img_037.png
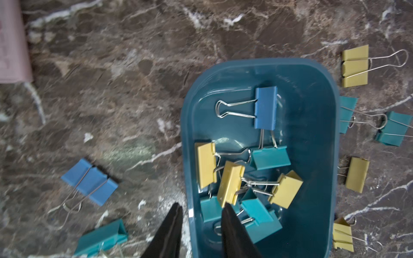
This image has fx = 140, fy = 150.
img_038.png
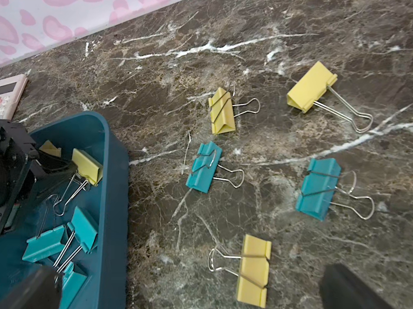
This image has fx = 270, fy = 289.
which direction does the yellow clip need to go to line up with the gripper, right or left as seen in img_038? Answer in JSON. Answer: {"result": "left"}
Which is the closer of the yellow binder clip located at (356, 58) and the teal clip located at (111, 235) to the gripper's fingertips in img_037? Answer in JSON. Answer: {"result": "teal clip"}
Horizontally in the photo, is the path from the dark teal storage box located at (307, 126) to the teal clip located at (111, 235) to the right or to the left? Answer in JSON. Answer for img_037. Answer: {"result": "left"}
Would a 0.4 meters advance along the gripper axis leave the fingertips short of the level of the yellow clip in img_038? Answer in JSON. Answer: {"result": false}
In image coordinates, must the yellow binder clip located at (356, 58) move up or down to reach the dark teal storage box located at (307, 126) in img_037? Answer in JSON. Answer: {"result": "down"}
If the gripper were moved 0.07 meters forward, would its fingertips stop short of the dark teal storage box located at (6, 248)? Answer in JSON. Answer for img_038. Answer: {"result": true}
